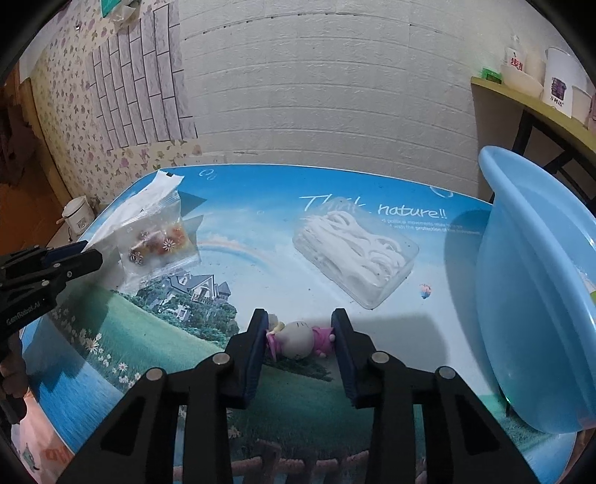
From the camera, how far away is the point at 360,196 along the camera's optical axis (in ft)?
0.727

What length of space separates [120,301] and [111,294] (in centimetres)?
1.6

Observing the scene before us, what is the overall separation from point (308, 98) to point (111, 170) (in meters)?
1.143

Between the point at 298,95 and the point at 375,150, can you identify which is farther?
the point at 375,150

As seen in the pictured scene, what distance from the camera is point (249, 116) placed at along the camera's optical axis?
630 mm

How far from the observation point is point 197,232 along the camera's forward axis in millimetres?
188

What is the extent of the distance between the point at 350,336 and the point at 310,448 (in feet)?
0.204

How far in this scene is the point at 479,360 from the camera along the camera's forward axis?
0.102 metres

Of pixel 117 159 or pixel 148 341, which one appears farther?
pixel 117 159

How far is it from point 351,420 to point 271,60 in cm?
76.0

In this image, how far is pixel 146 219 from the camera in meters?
0.156

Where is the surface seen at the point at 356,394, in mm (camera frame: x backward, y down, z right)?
(-61, 44, 18)

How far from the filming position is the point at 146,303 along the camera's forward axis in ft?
0.449

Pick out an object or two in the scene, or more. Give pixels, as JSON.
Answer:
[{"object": "light blue plastic basin", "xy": [536, 298]}]

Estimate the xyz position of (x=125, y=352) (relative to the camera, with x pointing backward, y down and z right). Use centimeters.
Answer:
(-11.0, 6.6, -11.7)

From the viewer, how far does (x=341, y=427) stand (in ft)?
0.287

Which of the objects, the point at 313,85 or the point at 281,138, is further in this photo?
the point at 281,138

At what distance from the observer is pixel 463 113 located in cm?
44.4
